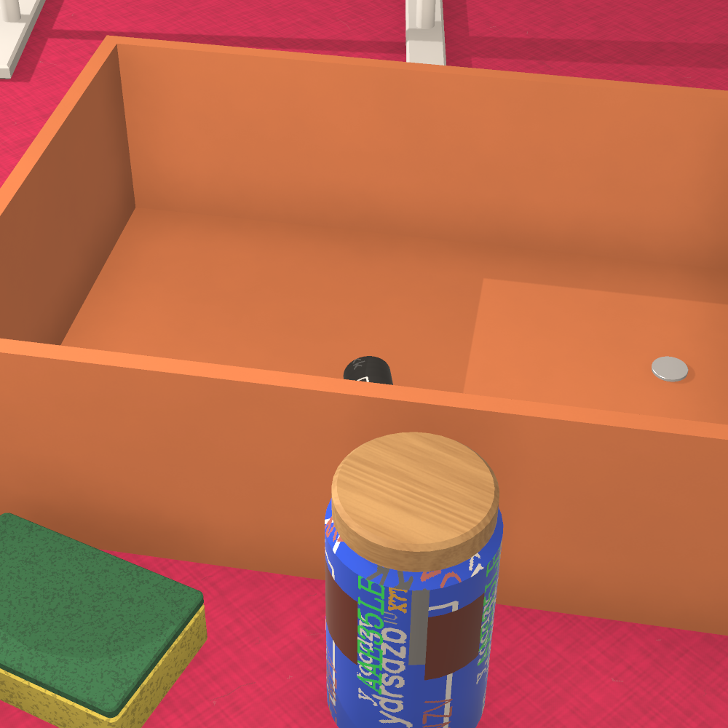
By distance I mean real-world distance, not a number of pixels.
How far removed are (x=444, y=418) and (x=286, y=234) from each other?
12.88 inches

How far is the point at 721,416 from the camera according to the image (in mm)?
749

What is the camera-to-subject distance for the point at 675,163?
81.3cm

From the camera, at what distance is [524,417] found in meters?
0.573

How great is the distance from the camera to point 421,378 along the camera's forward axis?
771 mm

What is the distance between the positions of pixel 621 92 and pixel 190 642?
40.1cm

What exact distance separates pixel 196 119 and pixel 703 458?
0.418 metres

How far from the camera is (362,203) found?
868 mm

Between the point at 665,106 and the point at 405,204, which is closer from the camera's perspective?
the point at 665,106

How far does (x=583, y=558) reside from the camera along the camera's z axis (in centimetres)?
62.0

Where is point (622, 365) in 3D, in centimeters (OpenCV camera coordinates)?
(14.7, 0.1, 78.1)

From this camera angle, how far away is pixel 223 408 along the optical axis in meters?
0.599

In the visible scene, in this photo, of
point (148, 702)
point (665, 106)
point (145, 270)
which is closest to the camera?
point (148, 702)

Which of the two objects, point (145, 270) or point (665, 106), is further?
point (145, 270)

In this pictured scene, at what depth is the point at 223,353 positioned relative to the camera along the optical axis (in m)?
0.786

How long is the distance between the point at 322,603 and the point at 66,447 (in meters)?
0.140

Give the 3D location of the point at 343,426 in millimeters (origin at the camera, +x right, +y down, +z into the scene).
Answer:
(-9, 27, 593)
